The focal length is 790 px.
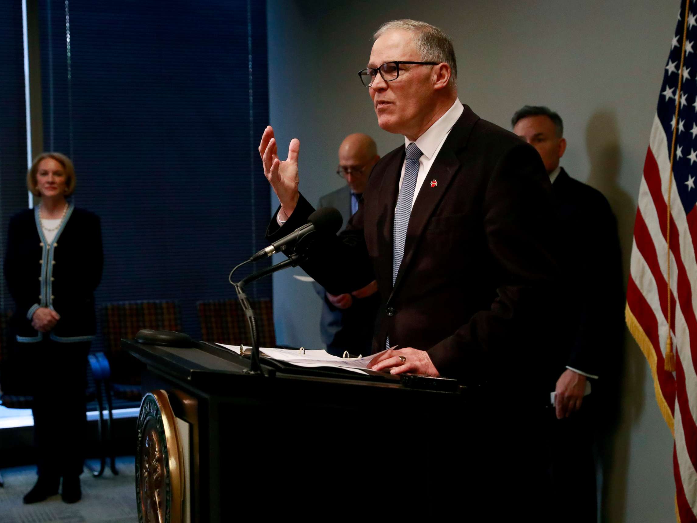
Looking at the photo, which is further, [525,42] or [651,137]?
[525,42]

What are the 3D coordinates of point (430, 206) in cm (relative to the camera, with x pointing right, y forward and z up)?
(19, 183, 13)

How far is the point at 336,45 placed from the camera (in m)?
5.49

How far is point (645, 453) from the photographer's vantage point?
3.15 m

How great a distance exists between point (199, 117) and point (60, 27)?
46.6 inches

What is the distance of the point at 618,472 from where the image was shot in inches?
130

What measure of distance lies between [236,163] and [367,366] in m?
4.81

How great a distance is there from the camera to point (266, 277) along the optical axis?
21.3ft

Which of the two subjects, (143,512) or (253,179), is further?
(253,179)

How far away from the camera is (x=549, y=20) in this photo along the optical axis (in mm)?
3571

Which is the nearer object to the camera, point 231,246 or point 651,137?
point 651,137

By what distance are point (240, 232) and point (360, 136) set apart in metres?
2.29

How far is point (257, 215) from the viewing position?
629 centimetres

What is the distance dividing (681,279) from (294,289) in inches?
149

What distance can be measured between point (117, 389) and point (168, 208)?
61.6 inches

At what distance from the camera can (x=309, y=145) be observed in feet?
19.4

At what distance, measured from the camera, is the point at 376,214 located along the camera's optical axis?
2.02 m

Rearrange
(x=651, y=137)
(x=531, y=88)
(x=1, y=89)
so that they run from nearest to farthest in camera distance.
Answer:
1. (x=651, y=137)
2. (x=531, y=88)
3. (x=1, y=89)

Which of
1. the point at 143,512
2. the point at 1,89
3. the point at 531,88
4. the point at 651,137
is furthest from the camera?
the point at 1,89

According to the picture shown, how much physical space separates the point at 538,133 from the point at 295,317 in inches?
125

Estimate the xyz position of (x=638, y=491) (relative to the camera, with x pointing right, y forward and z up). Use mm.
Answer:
(1168, 3182, -927)

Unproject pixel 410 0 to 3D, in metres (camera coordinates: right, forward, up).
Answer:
(0.37, 4.67, 1.55)

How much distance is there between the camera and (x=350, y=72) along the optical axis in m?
5.31
